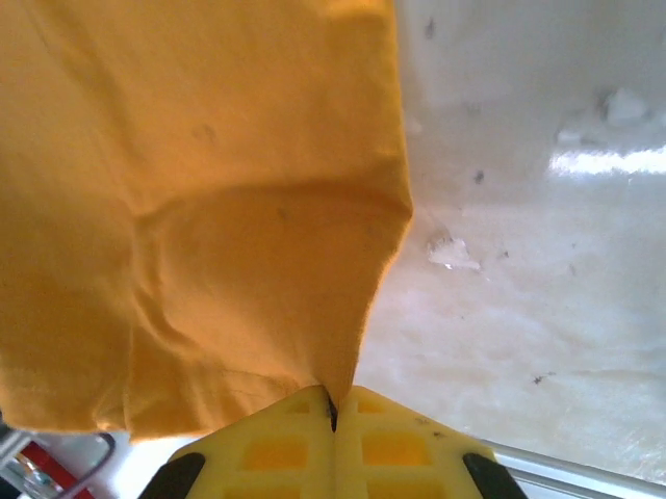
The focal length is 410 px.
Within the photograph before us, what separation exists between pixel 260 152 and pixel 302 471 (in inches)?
3.81

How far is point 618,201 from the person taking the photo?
9.7 centimetres

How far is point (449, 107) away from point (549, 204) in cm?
3.6

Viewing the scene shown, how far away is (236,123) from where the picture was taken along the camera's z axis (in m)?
0.13

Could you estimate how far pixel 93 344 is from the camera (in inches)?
7.54

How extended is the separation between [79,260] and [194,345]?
0.07m

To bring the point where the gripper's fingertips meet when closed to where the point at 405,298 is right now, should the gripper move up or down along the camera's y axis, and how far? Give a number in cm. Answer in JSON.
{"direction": "up", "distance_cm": 1.9}

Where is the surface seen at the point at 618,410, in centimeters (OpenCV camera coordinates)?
(9.6, 5.3, 13.6)

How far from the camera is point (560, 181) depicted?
100 millimetres

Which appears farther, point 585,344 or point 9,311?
point 9,311

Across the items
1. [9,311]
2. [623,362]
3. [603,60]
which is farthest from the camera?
[9,311]

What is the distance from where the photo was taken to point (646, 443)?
0.14m

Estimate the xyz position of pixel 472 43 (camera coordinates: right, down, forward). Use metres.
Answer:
(0.031, -0.047, 0.090)

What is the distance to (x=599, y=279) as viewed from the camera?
11.1cm

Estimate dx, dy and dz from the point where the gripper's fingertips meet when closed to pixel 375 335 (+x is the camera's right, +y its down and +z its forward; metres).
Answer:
(0.016, -0.003, 0.070)

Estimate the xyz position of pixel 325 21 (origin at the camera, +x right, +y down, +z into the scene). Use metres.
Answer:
(-0.002, -0.058, 0.101)

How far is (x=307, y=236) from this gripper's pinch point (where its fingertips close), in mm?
61

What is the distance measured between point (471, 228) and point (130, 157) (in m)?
0.13

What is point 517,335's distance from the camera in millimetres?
135

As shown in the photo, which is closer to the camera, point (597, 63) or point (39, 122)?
point (597, 63)

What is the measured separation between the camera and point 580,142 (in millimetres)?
93

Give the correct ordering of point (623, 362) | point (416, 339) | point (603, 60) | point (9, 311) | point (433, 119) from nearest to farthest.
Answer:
1. point (603, 60)
2. point (433, 119)
3. point (623, 362)
4. point (416, 339)
5. point (9, 311)

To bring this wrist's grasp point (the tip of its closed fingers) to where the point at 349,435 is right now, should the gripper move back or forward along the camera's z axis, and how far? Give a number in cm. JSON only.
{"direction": "back", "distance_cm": 2.4}

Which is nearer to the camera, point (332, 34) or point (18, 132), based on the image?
point (332, 34)

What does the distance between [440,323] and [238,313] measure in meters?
0.08

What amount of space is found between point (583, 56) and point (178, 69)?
0.11 m

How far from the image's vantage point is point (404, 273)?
138 millimetres
